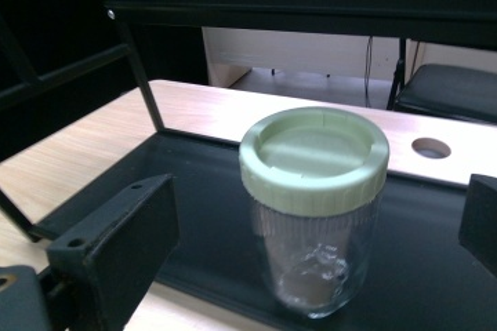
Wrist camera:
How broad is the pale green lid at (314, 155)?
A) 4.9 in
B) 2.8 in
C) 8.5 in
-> B
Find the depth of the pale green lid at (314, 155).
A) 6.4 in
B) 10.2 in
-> A
